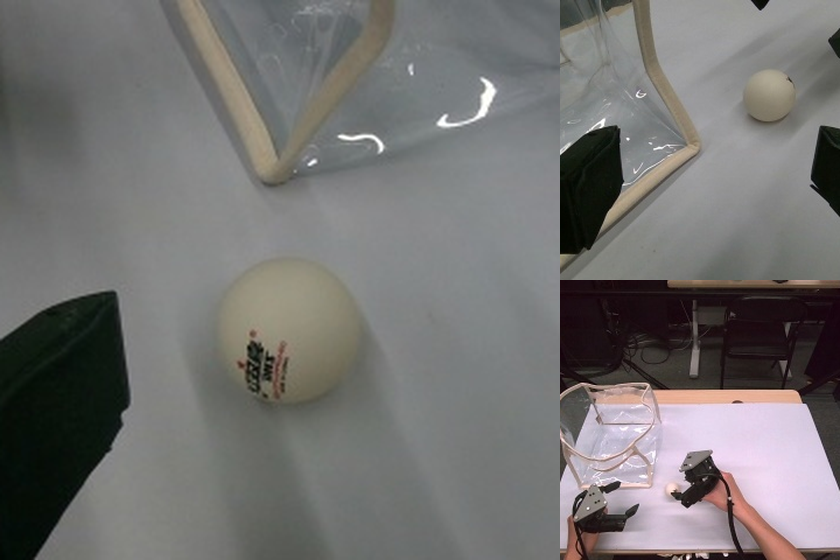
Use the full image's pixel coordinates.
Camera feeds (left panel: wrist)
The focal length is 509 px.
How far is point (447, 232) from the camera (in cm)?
18.4
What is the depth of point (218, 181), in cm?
19.1
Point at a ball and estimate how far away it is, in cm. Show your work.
Position in the image: (290, 330)
Edge pixels: (238, 280), (340, 382)
Size in the image = √((340 - 238)² + (382 - 280)²) = 144 px
Actual size ≈ 3.8 cm
Depth = focal length · actual size / size in the image = 509 · 3.8 / 144 = 13.4 cm
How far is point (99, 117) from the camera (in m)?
0.20
